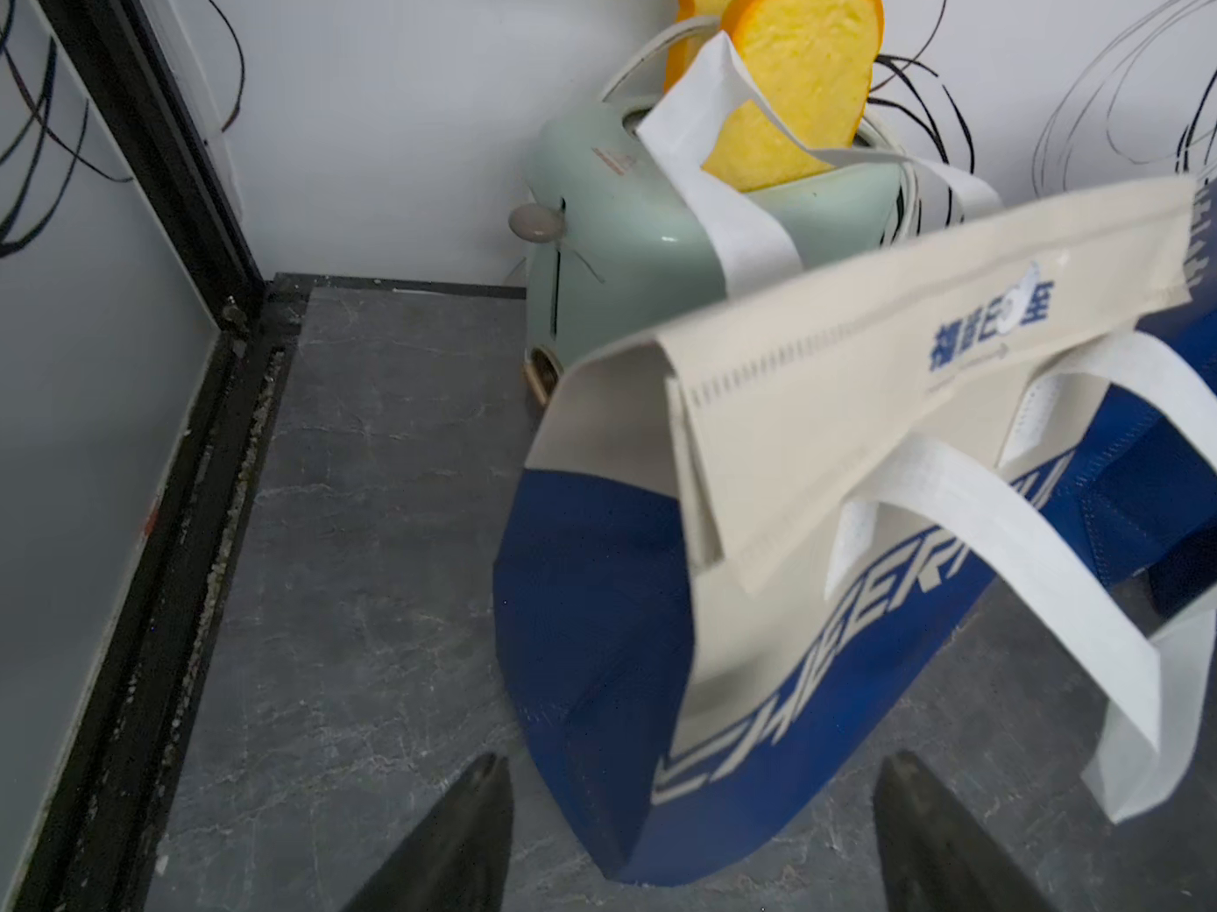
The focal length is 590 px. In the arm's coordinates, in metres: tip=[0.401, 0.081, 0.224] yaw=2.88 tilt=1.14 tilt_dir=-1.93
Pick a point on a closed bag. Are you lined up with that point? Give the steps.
Closed bag: at (857, 476)
Where the gripper would land if it went straight down: (632, 833)
Error right in the image ≈ 0.026 m
Error up in the image ≈ 0.043 m
Image right, in the arm's axes = (cos(yaw), sin(yaw)) = (cos(2.88), sin(2.88)) = (-0.966, 0.259)
Image up, in the arm's axes = (-sin(yaw), cos(yaw)) = (-0.259, -0.966)
Move = error right × image right + error up × image up = 0.026 × (-0.966, 0.259) + 0.043 × (-0.259, -0.966) = (-0.036, -0.035) m
Goal = tip + move = (0.401, 0.081) + (-0.036, -0.035) = (0.365, 0.046) m
Length of the move = √((-0.036)² + (-0.035)²) = 0.050 m
Lined up (within 0.02 m)? 0.050 ≥ 0.02, so no
